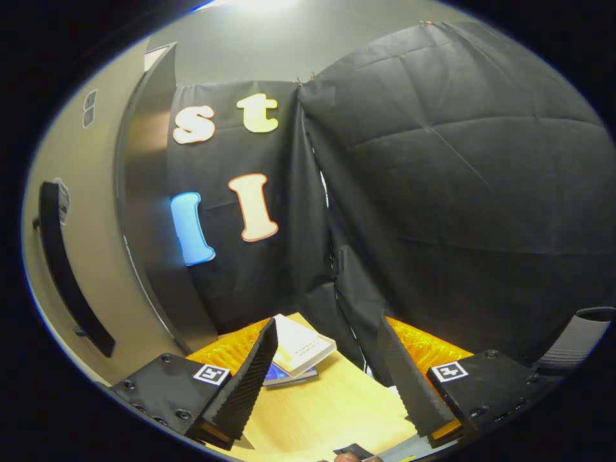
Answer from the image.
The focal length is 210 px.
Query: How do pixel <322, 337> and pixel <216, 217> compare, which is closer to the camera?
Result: pixel <322, 337>
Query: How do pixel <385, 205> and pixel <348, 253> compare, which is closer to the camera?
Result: pixel <385, 205>
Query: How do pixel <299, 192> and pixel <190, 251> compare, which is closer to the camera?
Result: pixel <190, 251>
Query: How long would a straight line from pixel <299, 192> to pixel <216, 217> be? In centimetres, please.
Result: 40.2 cm
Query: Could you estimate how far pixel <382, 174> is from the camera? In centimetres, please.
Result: 62.0 cm
